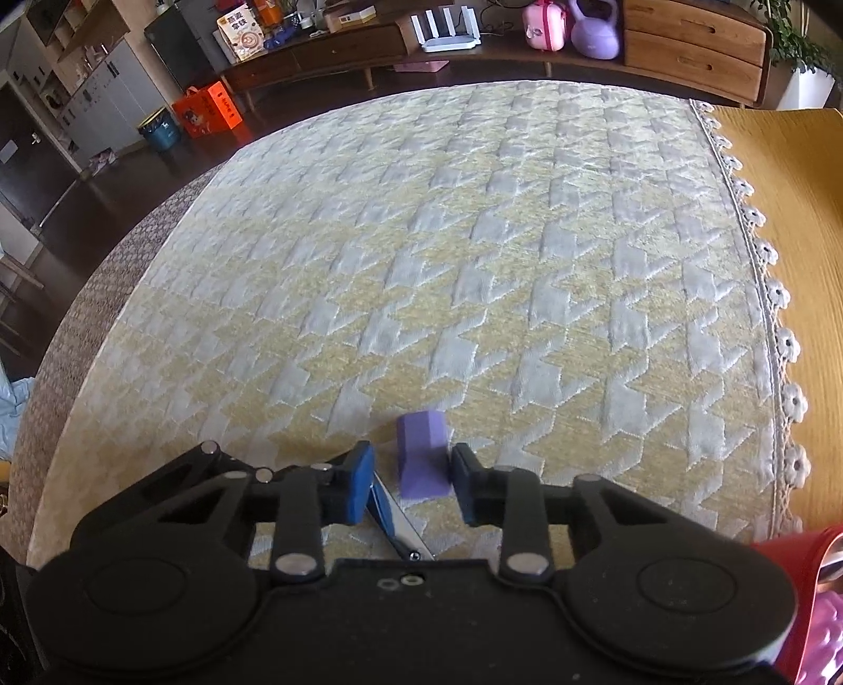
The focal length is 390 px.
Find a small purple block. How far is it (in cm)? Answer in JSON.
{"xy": [422, 459], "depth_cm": 14.5}
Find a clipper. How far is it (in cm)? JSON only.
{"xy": [395, 519], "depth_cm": 15.8}
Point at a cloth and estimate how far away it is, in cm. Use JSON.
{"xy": [474, 237], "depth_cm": 23.2}
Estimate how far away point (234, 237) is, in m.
0.31
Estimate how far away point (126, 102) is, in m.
1.96
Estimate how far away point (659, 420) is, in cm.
15.4
